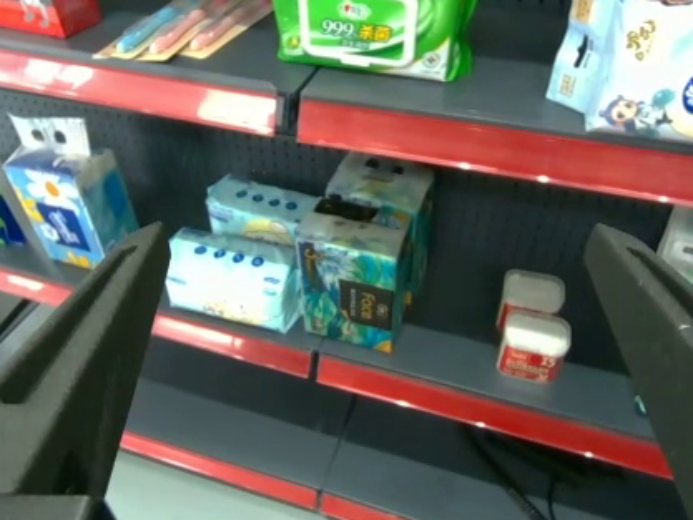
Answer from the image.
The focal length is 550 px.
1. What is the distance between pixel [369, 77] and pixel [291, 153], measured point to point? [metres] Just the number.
0.353
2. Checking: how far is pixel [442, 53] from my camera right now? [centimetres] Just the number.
51.1
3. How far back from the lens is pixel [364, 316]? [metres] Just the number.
0.731
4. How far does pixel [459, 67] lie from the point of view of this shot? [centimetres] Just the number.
53.5
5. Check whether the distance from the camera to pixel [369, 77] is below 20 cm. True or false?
False
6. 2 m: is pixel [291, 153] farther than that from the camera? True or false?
False
